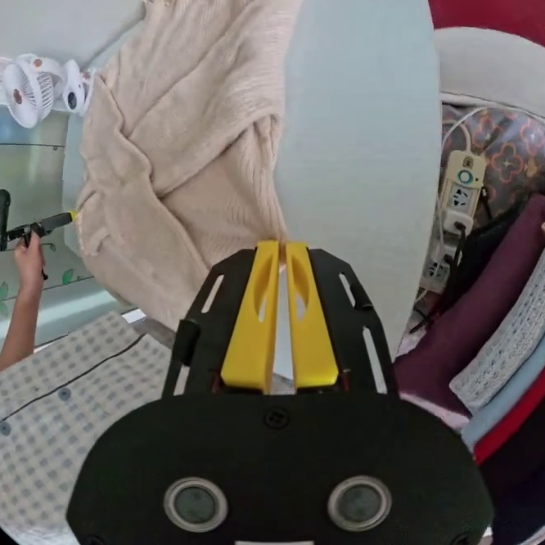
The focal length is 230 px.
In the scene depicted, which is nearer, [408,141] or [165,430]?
[165,430]

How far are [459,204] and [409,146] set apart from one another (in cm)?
23.5

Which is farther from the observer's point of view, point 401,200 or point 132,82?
point 132,82

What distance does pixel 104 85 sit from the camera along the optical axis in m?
0.25

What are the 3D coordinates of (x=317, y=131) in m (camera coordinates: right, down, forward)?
(0.038, -0.117, 0.166)

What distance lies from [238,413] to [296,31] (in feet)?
0.91

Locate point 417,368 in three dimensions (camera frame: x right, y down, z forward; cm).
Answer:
(12.8, 9.1, 17.5)

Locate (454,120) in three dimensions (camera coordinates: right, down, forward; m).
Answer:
(0.307, -0.241, 0.252)

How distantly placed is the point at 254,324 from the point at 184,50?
32.1 centimetres

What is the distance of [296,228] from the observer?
0.20 meters

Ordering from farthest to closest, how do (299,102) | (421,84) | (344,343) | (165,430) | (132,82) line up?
1. (132,82)
2. (299,102)
3. (421,84)
4. (344,343)
5. (165,430)

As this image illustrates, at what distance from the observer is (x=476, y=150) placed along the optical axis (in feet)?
0.80

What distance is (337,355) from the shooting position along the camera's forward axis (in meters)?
0.07

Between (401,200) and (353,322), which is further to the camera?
(401,200)

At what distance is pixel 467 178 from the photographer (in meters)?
0.26

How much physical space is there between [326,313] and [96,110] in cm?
48.7

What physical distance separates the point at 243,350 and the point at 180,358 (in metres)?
0.02

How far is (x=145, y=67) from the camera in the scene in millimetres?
218

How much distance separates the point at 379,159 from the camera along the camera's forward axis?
0.15 meters

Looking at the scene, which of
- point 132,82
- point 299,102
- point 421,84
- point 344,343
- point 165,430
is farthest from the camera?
point 132,82

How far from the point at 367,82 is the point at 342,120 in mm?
41

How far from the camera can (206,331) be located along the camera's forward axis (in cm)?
7.6

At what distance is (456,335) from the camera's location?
6.40 inches
